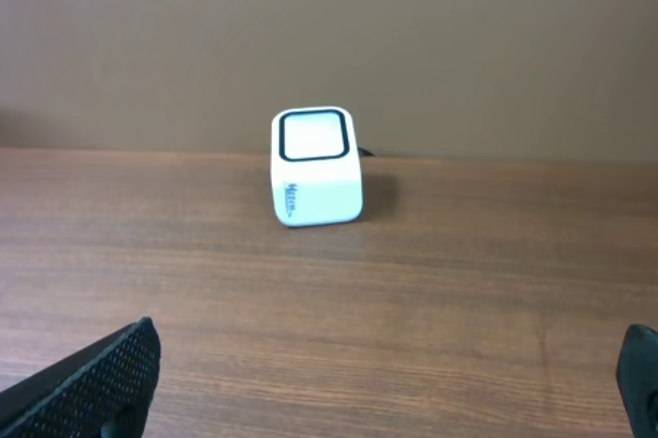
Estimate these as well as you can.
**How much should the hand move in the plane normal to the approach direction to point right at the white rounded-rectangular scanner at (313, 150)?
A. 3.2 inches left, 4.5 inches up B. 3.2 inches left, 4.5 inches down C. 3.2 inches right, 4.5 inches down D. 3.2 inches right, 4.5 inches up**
B

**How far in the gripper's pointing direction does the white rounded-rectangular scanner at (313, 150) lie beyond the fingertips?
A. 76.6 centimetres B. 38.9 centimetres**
B

